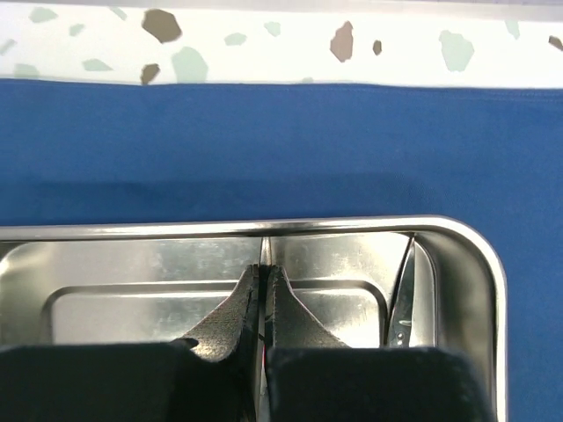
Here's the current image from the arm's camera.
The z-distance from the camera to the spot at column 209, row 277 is 167 mm.
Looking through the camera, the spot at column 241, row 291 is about 111 mm away.
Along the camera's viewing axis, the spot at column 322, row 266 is 166 mm out.
